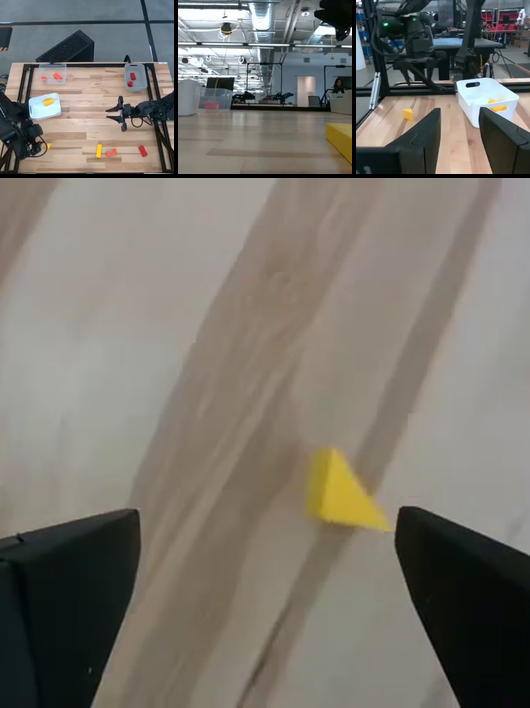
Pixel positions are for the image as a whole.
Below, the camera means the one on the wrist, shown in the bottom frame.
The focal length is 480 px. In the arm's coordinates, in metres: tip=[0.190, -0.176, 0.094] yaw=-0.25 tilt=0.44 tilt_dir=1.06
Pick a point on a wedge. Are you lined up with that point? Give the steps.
Wedge: pixel (346, 491)
Spot straight below the gripper: (219, 506)
Offset right in the picture ≈ 0.049 m
Offset up in the picture ≈ 0.007 m
Picture right, in the arm's axes = (cos(yaw), sin(yaw)) = (cos(-0.25), sin(-0.25)) = (0.969, -0.247)
Picture up, in the arm's axes = (-sin(yaw), cos(yaw)) = (0.247, 0.969)
Move = offset right * picture right + offset up * picture up = 0.049 * (0.969, -0.247) + 0.007 * (0.247, 0.969) = (0.049, -0.005) m
New position = tip + move = (0.190, -0.176) + (0.049, -0.005) = (0.239, -0.181) m
Distance to move = sqrt(0.049^2 + (-0.005)^2) = 0.049 m
Lined up (within 0.02 m)? 0.049 >= 0.02, so no
